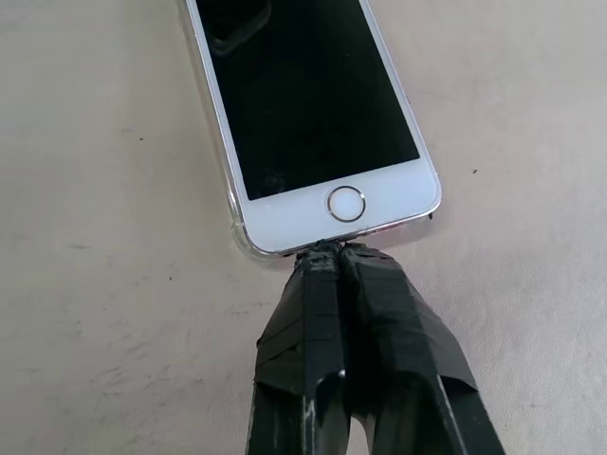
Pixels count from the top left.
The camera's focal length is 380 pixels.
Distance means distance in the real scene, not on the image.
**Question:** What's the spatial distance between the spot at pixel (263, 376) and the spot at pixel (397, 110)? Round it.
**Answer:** ~10 cm

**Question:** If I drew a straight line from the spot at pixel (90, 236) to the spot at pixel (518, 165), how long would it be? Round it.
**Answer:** That's roughly 15 cm.

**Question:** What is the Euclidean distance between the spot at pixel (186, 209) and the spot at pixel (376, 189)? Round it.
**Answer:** Roughly 6 cm in a straight line.

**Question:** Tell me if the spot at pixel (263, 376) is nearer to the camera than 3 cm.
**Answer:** No.

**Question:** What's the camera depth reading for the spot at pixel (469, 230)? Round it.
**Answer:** That's 13 cm.

